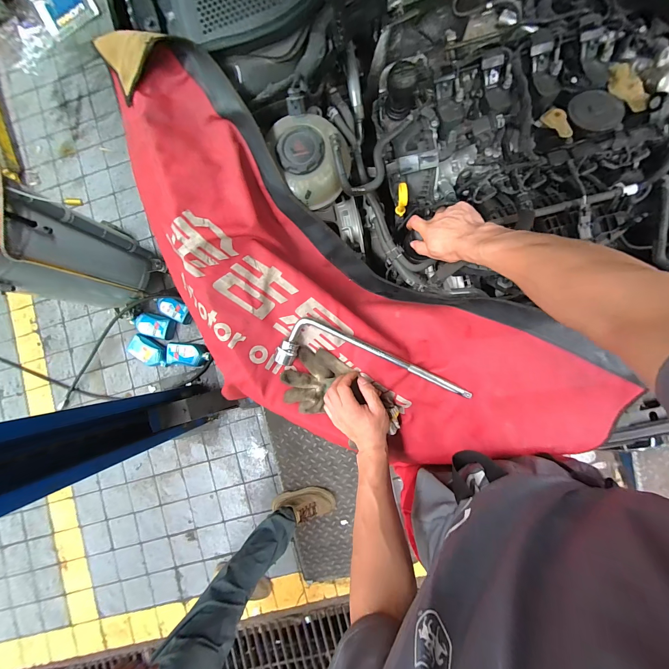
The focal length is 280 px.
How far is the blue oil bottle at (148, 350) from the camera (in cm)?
151.0
